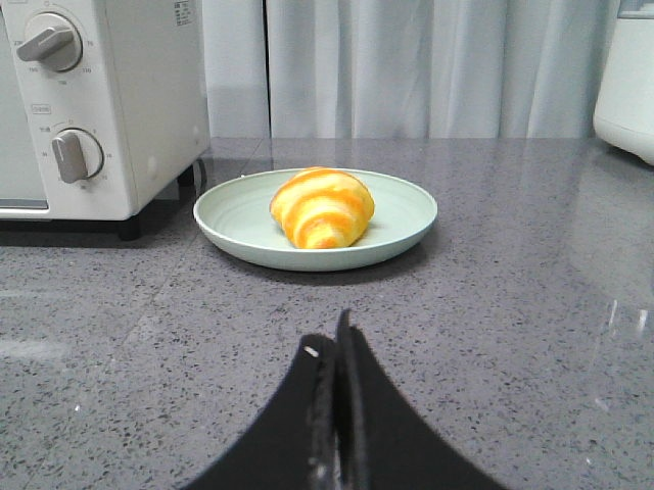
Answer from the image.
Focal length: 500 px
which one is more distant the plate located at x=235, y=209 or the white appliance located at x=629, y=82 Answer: The white appliance
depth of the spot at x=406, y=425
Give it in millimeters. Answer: 76 mm
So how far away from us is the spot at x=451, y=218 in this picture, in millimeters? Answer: 458 mm
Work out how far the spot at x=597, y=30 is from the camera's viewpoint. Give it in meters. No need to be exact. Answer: 0.68 m
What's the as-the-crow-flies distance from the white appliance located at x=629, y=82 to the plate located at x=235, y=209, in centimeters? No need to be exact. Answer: 47 cm
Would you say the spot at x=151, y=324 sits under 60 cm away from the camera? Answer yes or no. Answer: Yes
